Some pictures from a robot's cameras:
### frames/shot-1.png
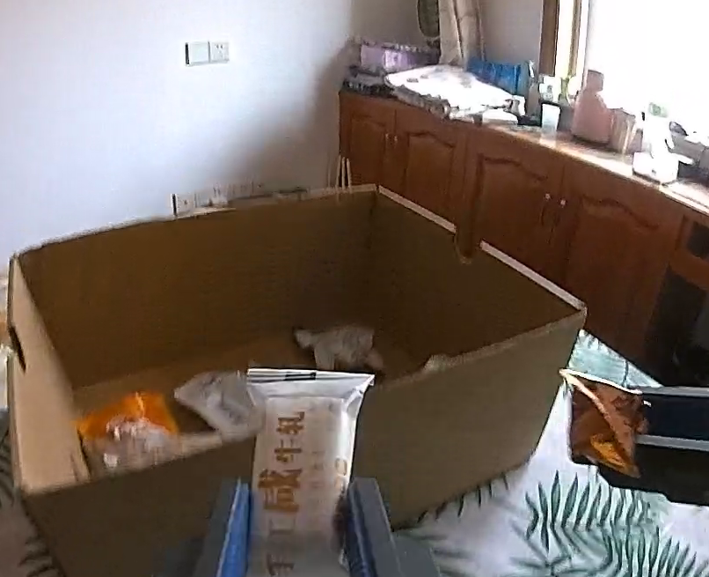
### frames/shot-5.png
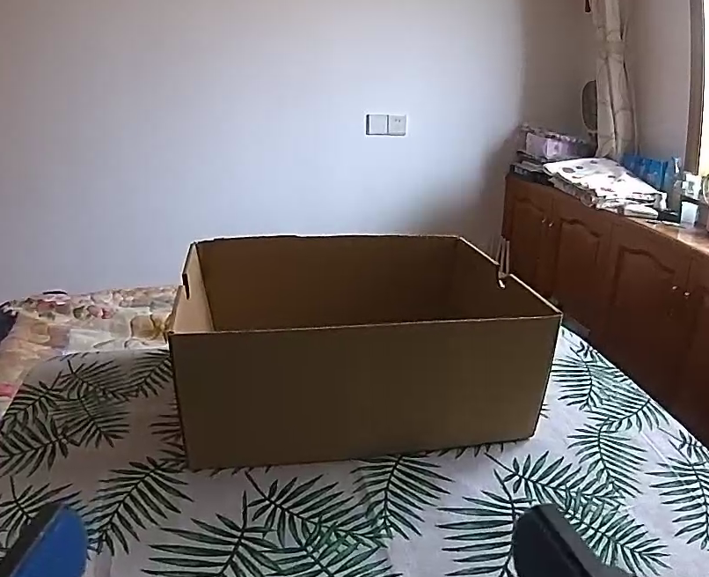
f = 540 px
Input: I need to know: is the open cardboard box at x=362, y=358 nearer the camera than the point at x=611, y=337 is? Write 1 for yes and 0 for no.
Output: 1
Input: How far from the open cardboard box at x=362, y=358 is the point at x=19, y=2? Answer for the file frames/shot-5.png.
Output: ~87.3 inches
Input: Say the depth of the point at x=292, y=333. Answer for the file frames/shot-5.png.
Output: ~14.5 inches
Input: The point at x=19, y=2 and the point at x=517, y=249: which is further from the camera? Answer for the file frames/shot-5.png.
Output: the point at x=517, y=249
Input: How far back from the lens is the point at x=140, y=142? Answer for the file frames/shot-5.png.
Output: ~79.2 inches
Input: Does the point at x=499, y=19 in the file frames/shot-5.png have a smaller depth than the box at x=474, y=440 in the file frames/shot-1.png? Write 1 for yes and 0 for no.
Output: 0
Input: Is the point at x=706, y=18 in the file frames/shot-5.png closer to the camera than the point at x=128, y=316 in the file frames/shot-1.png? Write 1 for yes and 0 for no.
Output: 0
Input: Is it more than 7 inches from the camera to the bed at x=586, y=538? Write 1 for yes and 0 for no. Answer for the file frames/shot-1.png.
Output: 1
